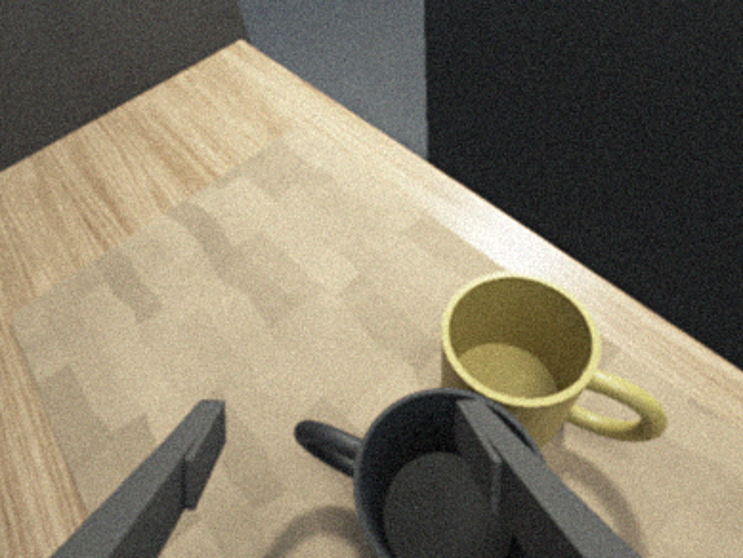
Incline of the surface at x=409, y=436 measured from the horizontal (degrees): 88
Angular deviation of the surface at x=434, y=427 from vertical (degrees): 2
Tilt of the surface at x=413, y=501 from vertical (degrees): 90
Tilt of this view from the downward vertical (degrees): 34
